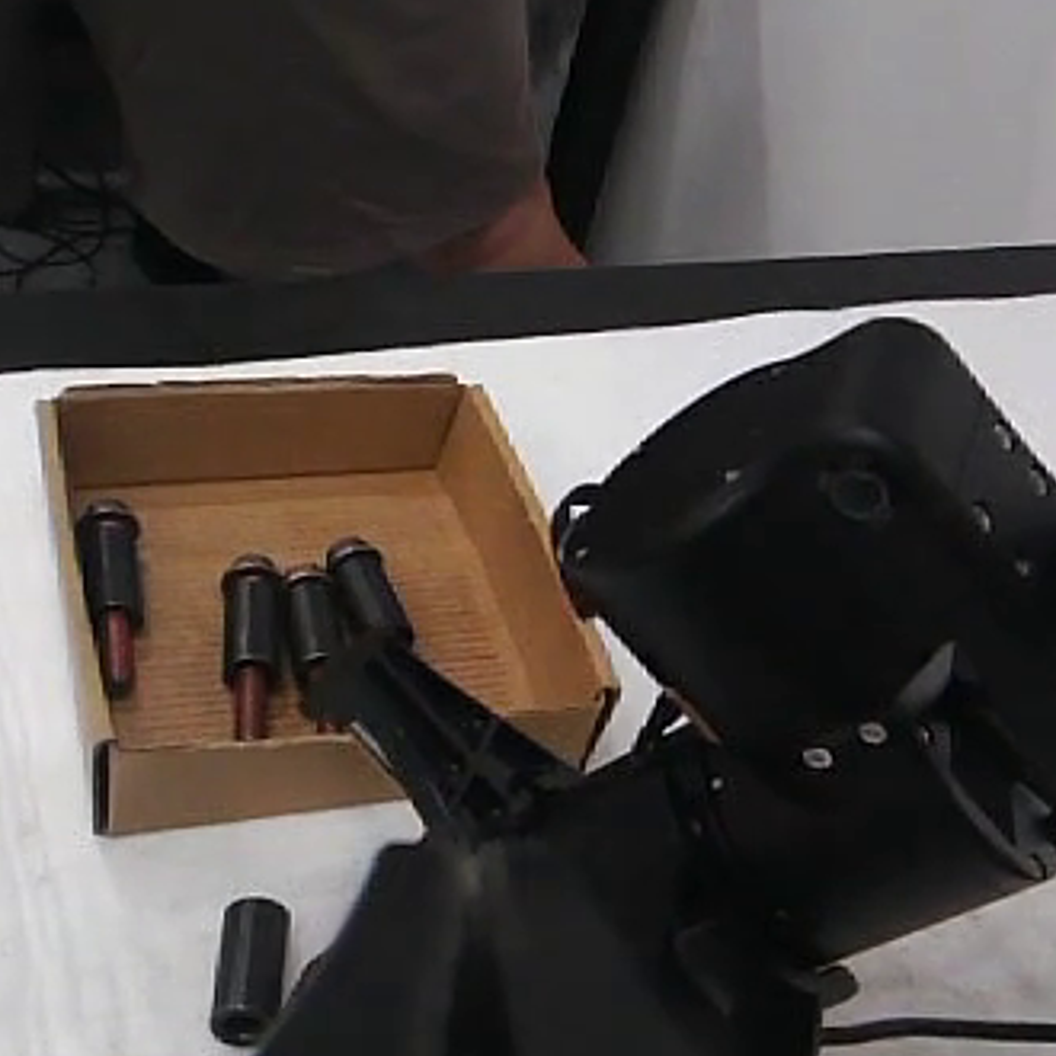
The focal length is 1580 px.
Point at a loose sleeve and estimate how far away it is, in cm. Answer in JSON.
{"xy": [251, 964], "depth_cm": 40.1}
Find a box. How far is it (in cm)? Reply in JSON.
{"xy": [302, 772], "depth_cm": 44.3}
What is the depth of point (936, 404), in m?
0.290
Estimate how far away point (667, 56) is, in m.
1.606
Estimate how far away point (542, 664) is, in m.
0.502
